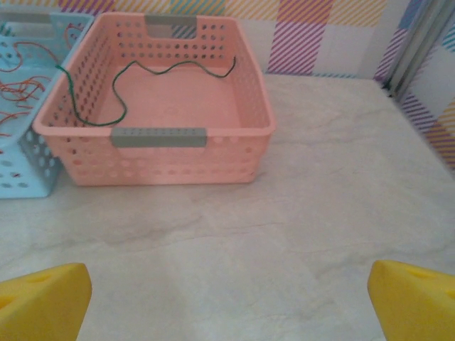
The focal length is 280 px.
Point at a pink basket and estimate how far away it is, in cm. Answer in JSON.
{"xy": [156, 163], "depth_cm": 27.1}
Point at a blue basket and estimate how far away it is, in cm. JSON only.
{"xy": [28, 171], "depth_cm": 24.7}
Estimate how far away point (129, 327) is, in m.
0.21
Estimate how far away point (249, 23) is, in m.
0.47
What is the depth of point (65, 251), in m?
0.24
